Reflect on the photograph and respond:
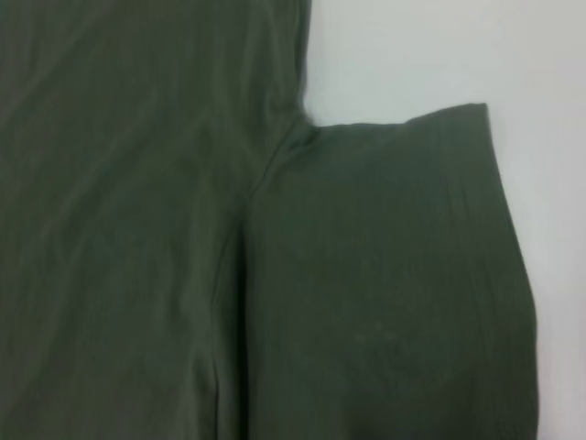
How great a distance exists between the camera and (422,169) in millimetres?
270

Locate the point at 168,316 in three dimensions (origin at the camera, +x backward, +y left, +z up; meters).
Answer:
(-0.272, 0.063, -0.047)

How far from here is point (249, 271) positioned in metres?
0.270

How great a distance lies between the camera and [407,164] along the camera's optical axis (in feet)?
0.896

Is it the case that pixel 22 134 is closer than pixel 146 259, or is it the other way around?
pixel 146 259

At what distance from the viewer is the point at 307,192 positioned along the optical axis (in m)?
0.278

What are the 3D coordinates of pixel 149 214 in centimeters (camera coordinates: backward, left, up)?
(-30.6, 8.2, 0.4)

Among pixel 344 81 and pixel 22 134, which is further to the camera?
pixel 22 134

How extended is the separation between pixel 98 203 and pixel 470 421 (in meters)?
0.226

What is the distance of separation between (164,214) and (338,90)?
0.114m

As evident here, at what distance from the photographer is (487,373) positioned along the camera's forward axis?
0.737 ft

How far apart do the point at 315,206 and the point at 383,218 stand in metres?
0.034

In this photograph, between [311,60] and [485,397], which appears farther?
[311,60]

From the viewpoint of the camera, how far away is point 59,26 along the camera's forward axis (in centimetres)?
40.0

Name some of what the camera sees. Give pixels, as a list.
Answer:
- sleeve (385, 274)

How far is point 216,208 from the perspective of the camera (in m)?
0.289

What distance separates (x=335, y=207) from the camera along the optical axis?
27.1 cm

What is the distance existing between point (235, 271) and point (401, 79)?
0.415ft
